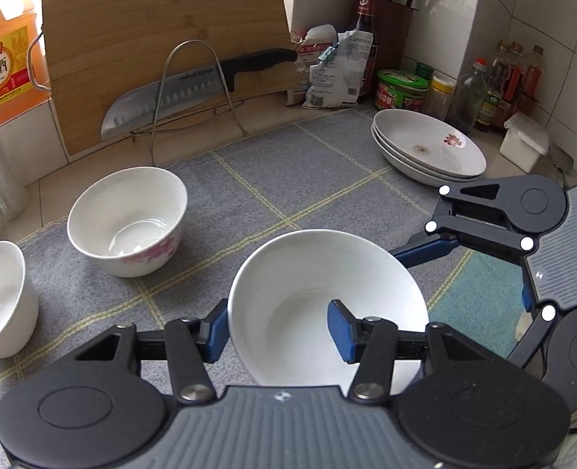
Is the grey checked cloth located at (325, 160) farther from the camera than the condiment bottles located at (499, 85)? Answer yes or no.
no
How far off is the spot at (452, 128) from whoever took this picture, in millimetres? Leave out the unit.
414
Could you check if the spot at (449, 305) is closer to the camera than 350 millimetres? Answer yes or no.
yes
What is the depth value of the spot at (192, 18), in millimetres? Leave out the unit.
292
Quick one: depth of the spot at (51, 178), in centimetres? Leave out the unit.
31.9
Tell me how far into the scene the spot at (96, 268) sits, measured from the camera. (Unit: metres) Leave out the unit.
0.232
